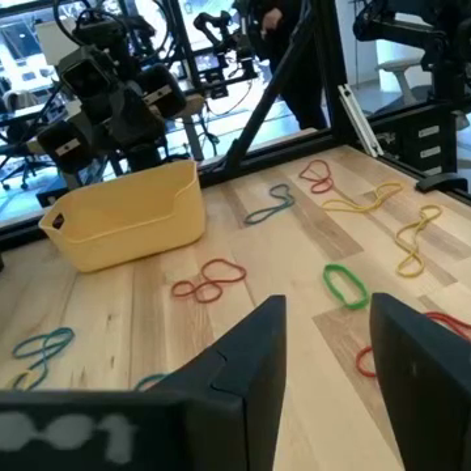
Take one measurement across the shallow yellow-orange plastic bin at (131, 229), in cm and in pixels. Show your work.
Real span ≈ 19.0 cm
Opposite edges: (51, 239), (201, 197)
Apparent span = √((201 − 51)² + (239 − 197)²) = 156 px
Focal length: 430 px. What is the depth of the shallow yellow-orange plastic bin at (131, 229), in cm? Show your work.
Distance = focal length × real span ÷ apparent span = 430 × 19.0 ÷ 156 = 52.4 cm
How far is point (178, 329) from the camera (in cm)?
41.1
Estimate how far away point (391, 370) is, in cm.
8.9
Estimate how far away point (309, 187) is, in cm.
65.9
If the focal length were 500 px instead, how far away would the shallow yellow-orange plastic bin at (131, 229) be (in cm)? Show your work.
Distance = focal length × real span ÷ apparent span = 500 × 19.0 ÷ 156 = 60.9 cm
